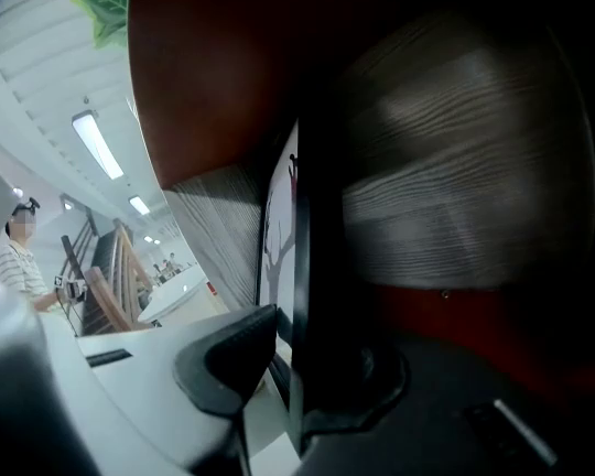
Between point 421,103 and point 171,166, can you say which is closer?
point 421,103

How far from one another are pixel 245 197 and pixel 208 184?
0.154 feet

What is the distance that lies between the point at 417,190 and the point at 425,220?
2.4 centimetres

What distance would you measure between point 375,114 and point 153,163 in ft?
0.553

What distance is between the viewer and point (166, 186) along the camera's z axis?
0.144 metres

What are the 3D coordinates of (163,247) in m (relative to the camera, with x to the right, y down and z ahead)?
(-4.138, 0.344, 4.343)

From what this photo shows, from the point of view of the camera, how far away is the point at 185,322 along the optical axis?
699mm

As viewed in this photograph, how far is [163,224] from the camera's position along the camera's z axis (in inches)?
161.96

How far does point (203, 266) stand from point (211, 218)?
54 mm

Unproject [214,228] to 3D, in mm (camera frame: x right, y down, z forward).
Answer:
(-95, -10, 179)

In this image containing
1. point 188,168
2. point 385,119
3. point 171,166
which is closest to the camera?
point 385,119

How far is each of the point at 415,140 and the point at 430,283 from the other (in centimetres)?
11.4

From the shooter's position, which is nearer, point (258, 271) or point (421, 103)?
point (421, 103)

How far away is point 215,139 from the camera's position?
0.374ft

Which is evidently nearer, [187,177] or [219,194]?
[187,177]

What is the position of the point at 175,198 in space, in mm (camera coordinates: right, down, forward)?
(-133, -41, 154)

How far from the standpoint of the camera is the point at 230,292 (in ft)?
0.599

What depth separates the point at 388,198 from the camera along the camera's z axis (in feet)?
0.389

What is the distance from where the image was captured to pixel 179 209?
0.516 feet

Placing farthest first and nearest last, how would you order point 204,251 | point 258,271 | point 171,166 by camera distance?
point 258,271, point 204,251, point 171,166

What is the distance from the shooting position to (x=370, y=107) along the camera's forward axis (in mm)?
93

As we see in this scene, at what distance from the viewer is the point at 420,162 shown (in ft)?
0.295

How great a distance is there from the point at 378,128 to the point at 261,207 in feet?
0.514
